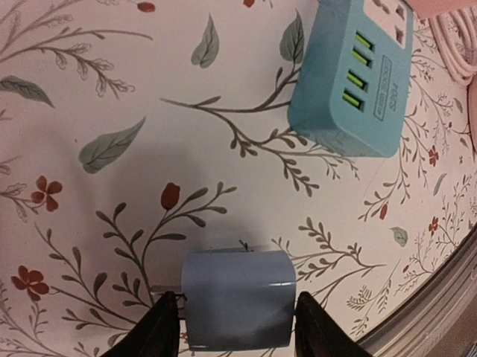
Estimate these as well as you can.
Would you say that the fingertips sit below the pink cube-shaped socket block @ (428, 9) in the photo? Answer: Yes.
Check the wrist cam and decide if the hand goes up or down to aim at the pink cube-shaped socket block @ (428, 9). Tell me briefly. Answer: Camera frame says up.
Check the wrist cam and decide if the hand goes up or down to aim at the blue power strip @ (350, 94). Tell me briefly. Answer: Camera frame says up.
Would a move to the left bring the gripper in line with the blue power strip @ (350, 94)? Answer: no
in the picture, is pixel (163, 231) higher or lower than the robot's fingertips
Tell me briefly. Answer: In the picture, pixel (163, 231) appears higher than the robot's fingertips.
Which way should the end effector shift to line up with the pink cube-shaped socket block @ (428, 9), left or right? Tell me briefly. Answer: Going by the photo, right.
